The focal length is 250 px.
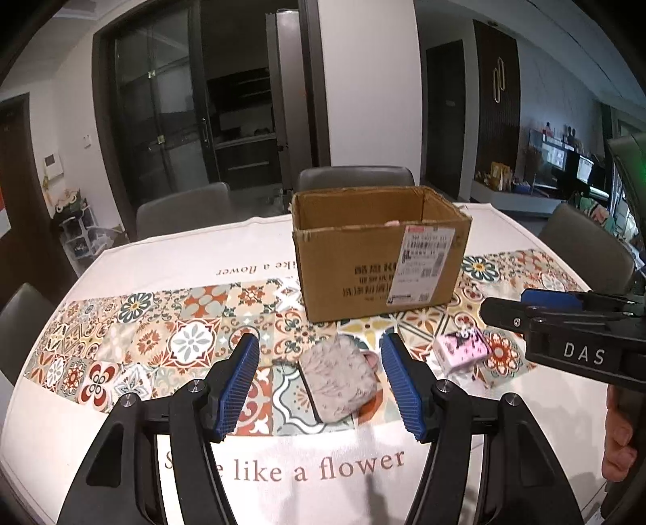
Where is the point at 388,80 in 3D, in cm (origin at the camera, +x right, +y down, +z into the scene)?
(38.9, -110.7, 106.3)

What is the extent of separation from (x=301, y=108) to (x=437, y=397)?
1.61 m

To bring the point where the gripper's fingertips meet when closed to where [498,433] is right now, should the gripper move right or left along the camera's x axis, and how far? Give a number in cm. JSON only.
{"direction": "right", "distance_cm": 5.8}

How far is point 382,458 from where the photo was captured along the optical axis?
198 mm

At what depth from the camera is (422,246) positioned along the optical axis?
0.950 feet

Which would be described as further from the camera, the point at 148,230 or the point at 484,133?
the point at 484,133

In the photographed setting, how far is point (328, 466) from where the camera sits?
197mm

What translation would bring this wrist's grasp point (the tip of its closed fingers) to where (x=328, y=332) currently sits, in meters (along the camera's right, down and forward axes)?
(0.012, 0.048, 0.213)

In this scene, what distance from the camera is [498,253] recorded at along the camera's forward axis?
0.47 m

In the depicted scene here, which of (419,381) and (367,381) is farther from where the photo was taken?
(367,381)

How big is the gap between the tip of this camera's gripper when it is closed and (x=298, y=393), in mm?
178

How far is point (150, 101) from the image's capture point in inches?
40.52

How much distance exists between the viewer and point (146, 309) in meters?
0.41

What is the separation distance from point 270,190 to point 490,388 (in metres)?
3.22

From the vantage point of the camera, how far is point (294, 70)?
1.12 meters

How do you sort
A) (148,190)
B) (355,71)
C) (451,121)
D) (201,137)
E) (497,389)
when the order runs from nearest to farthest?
(497,389)
(355,71)
(201,137)
(148,190)
(451,121)

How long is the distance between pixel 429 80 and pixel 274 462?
393.0 cm

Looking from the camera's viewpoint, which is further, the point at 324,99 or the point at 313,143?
the point at 313,143

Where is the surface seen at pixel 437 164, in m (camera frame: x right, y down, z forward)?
(1.629, -1.539, 2.946)

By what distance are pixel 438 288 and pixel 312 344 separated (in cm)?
19.9

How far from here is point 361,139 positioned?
1.29m

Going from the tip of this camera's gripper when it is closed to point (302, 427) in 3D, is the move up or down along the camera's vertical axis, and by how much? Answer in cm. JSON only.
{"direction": "down", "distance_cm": 13.3}

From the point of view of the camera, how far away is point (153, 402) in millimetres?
66

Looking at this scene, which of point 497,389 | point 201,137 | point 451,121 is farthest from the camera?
point 451,121

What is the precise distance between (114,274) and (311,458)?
68.7cm

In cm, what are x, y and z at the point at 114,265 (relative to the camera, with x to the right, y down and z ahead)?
(-62.6, -2.9, 56.6)

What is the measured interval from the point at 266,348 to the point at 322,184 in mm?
538
